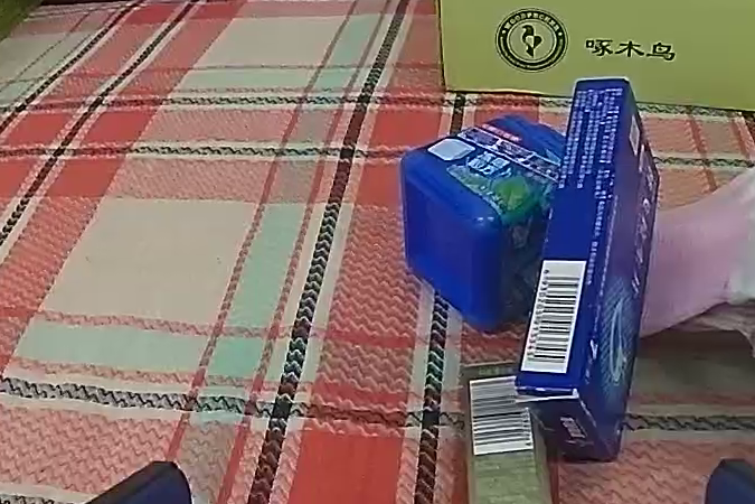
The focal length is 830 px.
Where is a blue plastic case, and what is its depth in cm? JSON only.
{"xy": [477, 214], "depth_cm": 27.8}
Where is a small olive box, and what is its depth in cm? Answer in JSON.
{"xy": [510, 472], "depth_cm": 22.8}
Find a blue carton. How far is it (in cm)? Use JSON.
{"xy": [594, 281], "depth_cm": 23.0}
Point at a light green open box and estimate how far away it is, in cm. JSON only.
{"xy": [695, 12], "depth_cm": 38.6}
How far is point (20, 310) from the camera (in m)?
0.311
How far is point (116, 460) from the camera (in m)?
0.255
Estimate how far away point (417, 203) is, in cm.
30.3
